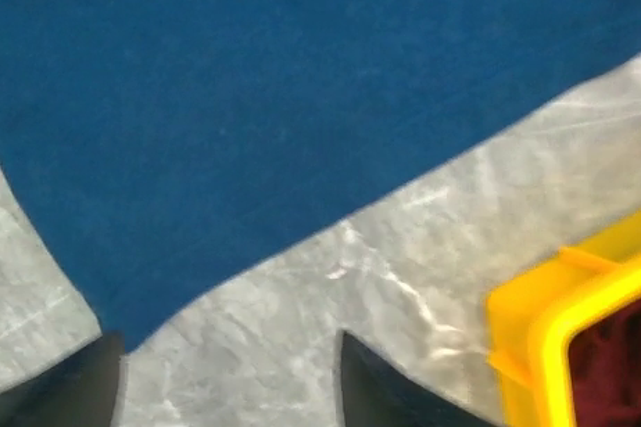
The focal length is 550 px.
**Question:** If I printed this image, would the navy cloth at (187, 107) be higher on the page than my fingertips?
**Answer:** yes

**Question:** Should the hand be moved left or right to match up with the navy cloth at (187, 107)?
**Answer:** left

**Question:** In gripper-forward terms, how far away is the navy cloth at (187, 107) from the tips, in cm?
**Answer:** 11.7 centimeters

